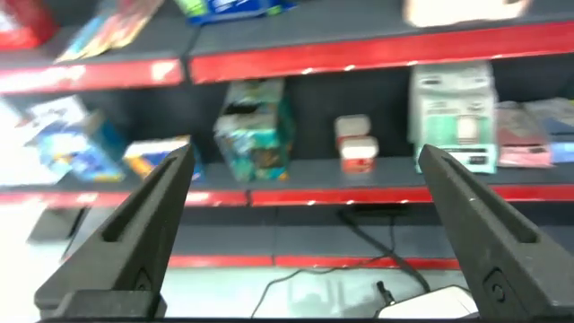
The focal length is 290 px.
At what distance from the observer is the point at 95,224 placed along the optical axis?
1238 millimetres

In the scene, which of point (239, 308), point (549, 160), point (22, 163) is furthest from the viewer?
point (239, 308)

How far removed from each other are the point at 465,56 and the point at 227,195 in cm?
60.5

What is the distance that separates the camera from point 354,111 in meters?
0.851

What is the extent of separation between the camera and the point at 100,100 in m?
0.885

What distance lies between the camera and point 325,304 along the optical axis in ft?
3.471

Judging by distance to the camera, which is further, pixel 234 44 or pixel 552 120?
pixel 552 120

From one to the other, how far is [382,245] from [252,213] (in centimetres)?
49.4

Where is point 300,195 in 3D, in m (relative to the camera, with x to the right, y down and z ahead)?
(0.034, 0.073, 0.760)

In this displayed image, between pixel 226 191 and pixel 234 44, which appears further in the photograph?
pixel 226 191

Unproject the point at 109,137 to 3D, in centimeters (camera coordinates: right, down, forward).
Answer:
(-47.9, -8.0, 78.7)

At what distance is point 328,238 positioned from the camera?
1053mm

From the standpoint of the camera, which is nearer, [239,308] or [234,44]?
[234,44]

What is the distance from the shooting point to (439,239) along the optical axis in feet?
3.371

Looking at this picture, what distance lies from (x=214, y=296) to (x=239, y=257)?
201 millimetres

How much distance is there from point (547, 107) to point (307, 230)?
0.792m

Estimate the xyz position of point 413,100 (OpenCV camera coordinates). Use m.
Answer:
(0.332, -0.176, 0.768)

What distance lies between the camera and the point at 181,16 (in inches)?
21.66

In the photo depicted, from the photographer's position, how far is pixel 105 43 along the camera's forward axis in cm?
50.3

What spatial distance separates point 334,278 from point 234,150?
0.683 metres

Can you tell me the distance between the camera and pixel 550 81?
778 millimetres

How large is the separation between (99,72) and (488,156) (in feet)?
2.765

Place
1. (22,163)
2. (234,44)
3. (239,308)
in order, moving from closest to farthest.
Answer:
(234,44) → (22,163) → (239,308)
